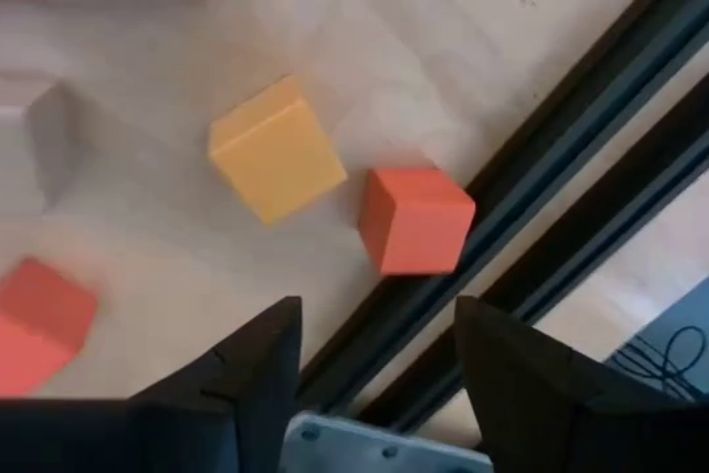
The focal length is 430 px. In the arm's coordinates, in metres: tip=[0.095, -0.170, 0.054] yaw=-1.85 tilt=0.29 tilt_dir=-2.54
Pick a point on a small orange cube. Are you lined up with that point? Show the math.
Small orange cube: at (419, 209)
Spot straight below the gripper: (325, 197)
Error right in the image ≈ 0.027 m
Error up in the image ≈ 0.006 m (measured in the arm's xy plane; from this camera angle, the point appears below the landing spot)
Image right, in the arm's axes = (cos(yaw), sin(yaw)) = (cos(-1.85), sin(-1.85)) = (-0.276, -0.961)
Image up, in the arm's axes = (-sin(yaw), cos(yaw)) = (0.961, -0.276)
Move = error right × image right + error up × image up = 0.027 × (-0.276, -0.961) + 0.006 × (0.961, -0.276) = (-0.002, -0.028) m
New position = tip + move = (0.095, -0.170) + (-0.002, -0.028) = (0.093, -0.198) m
Distance to move = √((-0.002)² + (-0.028)²) = 0.028 m
Lined up (within 0.02 m)? 0.028 ≥ 0.02, so no
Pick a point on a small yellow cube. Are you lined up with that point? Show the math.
Small yellow cube: at (273, 157)
Spot straight below the gripper: (325, 197)
Error right in the image ≈ -0.021 m
Error up in the image ≈ 0.029 m
Image right, in the arm's axes = (cos(yaw), sin(yaw)) = (cos(-1.85), sin(-1.85)) = (-0.276, -0.961)
Image up, in the arm's axes = (-sin(yaw), cos(yaw)) = (0.961, -0.276)
Move = error right × image right + error up × image up = -0.021 × (-0.276, -0.961) + 0.029 × (0.961, -0.276) = (0.034, 0.012) m
New position = tip + move = (0.095, -0.170) + (0.034, 0.012) = (0.129, -0.158) m
Distance to move = √(0.034² + 0.012²) = 0.036 m
Lined up (within 0.02 m)? 0.036 ≥ 0.02, so no
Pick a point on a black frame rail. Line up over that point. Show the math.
Black frame rail: at (661, 30)
Spot straight below the gripper: (325, 197)
Error right in the image ≈ 0.115 m
Error up in the image ≈ 0.059 m
Image right, in the arm's axes = (cos(yaw), sin(yaw)) = (cos(-1.85), sin(-1.85)) = (-0.276, -0.961)
Image up, in the arm's axes = (-sin(yaw), cos(yaw)) = (0.961, -0.276)
Move = error right × image right + error up × image up = 0.115 × (-0.276, -0.961) + 0.059 × (0.961, -0.276) = (0.025, -0.127) m
New position = tip + move = (0.095, -0.170) + (0.025, -0.127) = (0.120, -0.297) m
Distance to move = √(0.025² + (-0.127)²) = 0.129 m
Lined up before moving (within 0.02 m)? 0.129 ≥ 0.02, so no
